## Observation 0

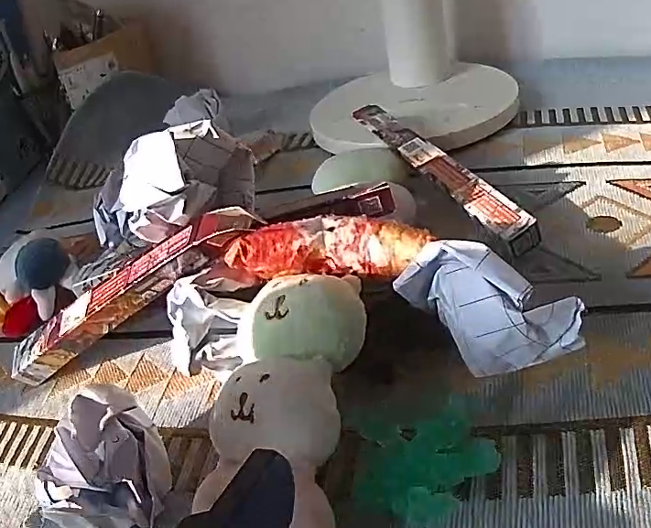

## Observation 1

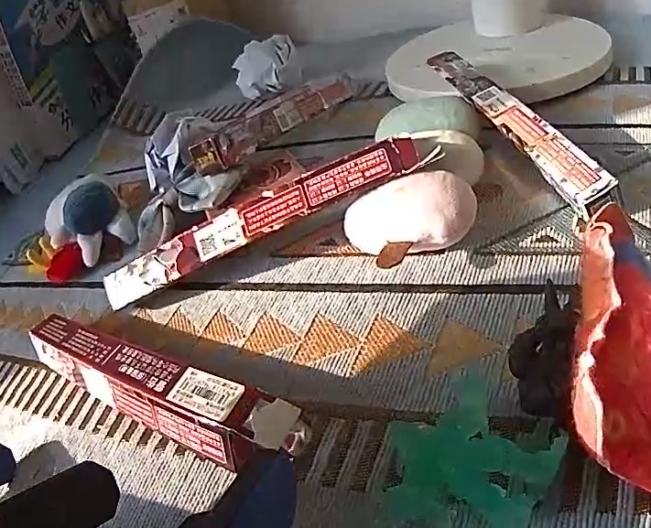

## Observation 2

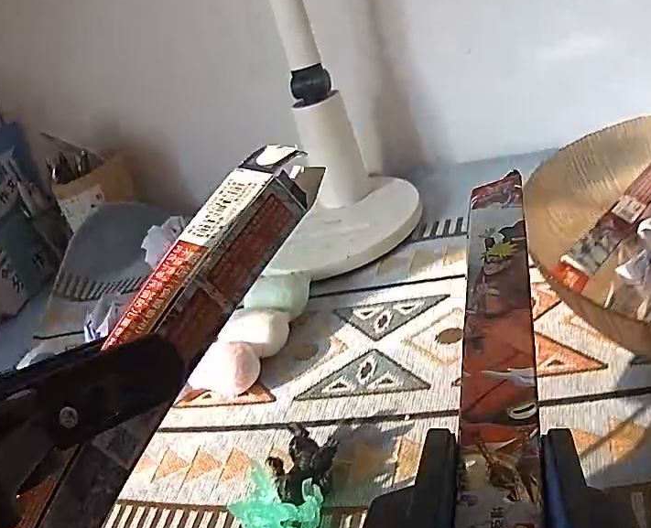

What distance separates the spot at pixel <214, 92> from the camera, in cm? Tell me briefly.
The spot at pixel <214, 92> sits 58.3 cm from the camera.

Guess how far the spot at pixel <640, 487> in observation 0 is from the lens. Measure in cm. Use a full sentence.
The image puts the spot at pixel <640, 487> in observation 0 at a depth of 15.2 cm.

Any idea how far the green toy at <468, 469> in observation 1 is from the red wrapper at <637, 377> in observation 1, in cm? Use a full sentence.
Measured in 3D, the distance from the green toy at <468, 469> in observation 1 to the red wrapper at <637, 377> in observation 1 is 5.1 cm.

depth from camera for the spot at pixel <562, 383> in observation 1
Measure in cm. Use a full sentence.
The depth at the spot at pixel <562, 383> in observation 1 is 14.4 cm.

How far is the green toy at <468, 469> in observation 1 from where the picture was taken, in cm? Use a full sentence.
The range from the camera to the green toy at <468, 469> in observation 1 is 13.9 cm.

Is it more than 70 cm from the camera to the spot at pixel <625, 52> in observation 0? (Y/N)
N.

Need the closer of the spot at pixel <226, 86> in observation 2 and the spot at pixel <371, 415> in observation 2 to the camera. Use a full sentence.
Weighing the spot at pixel <226, 86> in observation 2 against the spot at pixel <371, 415> in observation 2 for camera distance, the nearer is the spot at pixel <371, 415> in observation 2.

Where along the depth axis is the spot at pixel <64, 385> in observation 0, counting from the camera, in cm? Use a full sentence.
From the lens, the spot at pixel <64, 385> in observation 0 is about 27.9 cm away.

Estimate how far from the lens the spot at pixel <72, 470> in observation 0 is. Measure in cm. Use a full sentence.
The depth of the spot at pixel <72, 470> in observation 0 is 18.3 cm.

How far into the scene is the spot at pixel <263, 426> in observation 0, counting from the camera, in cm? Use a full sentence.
From the lens, the spot at pixel <263, 426> in observation 0 is about 17.1 cm away.

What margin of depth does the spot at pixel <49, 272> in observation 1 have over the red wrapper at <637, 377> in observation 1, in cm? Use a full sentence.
How much farther the spot at pixel <49, 272> in observation 1 is than the red wrapper at <637, 377> in observation 1 from the camera: 21.5 cm.

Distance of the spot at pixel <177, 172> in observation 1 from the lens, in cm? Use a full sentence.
The z-distance from the camera to the spot at pixel <177, 172> in observation 1 is 32.3 cm.

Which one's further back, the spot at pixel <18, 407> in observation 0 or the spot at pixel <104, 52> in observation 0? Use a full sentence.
Comparing the spot at pixel <18, 407> in observation 0 with the spot at pixel <104, 52> in observation 0, the object at greater depth is the spot at pixel <104, 52> in observation 0.

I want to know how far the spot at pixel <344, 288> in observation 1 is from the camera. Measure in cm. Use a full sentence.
Along the camera's viewing axis, the spot at pixel <344, 288> in observation 1 is 23.6 cm out.

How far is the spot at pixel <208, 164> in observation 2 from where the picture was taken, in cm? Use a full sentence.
The distance from the camera to the spot at pixel <208, 164> in observation 2 is 63.4 cm.

